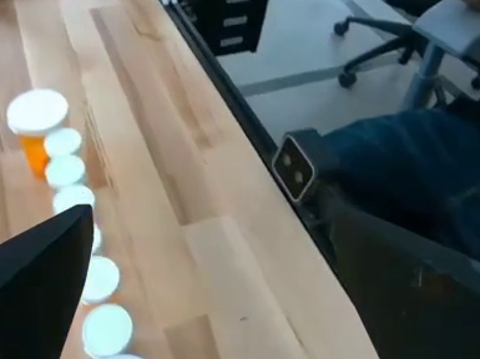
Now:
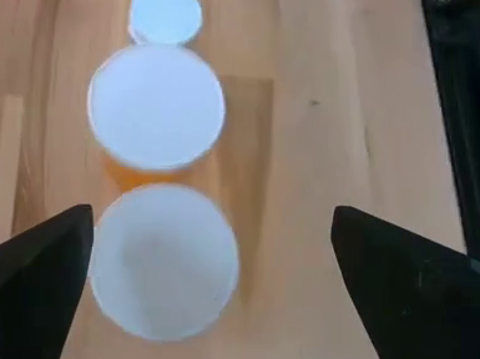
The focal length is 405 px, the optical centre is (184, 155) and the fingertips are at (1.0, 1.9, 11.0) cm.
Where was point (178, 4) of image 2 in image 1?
[113, 316]
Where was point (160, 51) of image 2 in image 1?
out of view
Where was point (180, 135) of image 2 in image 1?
out of view
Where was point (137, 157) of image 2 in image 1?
out of view
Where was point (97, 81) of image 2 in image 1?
out of view
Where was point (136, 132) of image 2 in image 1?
out of view
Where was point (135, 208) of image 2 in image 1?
out of view
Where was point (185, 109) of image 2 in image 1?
out of view
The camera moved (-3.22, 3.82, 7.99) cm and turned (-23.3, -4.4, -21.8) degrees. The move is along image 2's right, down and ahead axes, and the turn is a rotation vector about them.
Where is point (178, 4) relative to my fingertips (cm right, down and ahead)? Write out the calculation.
Same point in image 1: (113, 316)
Lens distortion: small
Corrected for the turn = (113, 316) rotated by (23.3, 4.4, 21.8) degrees = (127, 117)
Disparity in y = 117 - 4 = 113 px
Pixels from centre = 117 - 155 = -38 px
Depth = (focal length · move down - pixels from centre · move ahead) / disparity = (405 · 3.82 - (-38) · 7.99) / 113 = (1547.1 - (-303.62)) / 113 = 1850.72 / 113 = 16.4 cm
Right of the camera = (x - centre x) · depth / focal length = (178 - 184) · 16.4 / 405 = -0.2 cm
Down from the camera = (y - centre y) · depth / focal length = (4 - 155) · 16.4 / 405 = -6.1 cm
Offset = (right, down, depth) - fingertips = (-0.2, -6.1, 16.4) - (1.0, 1.9, 11.0) = (-1.2, -8.0, 5.4) cm
Would closing now pinch that exact spot? no
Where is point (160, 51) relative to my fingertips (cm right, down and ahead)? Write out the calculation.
Same point in image 1: out of view, so can't triangulate
Depth ≈ 14.6 cm
Right of the camera = (x - centre x) · depth / focal length = (160 - 184) · 14.6 / 405 = -0.9 cm
Down from the camera = (y - centre y) · depth / focal length = (51 - 155) · 14.6 / 405 = -3.7 cm
Offset = (right, down, depth) - fingertips = (-0.9, -3.7, 14.6) - (1.0, 1.9, 11.0) = (-1.9, -5.6, 3.6) cm
Would closing now pinch that exact spot? no
